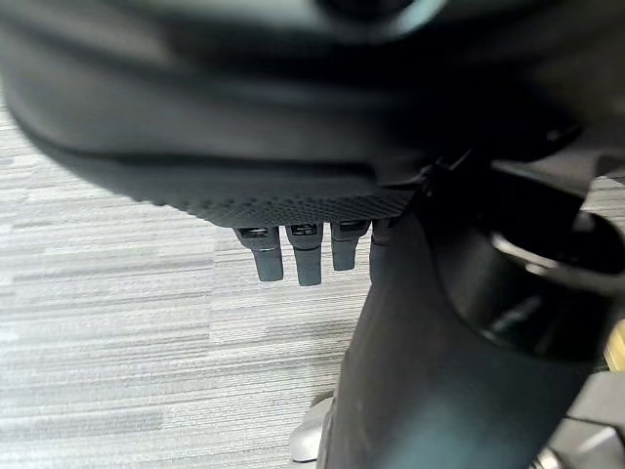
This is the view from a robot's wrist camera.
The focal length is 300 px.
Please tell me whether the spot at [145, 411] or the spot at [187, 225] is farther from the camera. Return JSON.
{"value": "spot at [187, 225]"}
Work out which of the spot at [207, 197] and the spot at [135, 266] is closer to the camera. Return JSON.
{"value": "spot at [207, 197]"}
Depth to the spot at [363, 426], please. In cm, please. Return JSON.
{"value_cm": 8.2}
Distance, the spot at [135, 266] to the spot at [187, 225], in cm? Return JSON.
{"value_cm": 15.2}
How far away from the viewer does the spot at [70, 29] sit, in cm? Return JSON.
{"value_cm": 4.1}
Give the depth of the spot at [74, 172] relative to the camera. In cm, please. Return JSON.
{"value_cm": 6.2}
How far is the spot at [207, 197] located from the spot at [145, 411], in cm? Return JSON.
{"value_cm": 70.7}
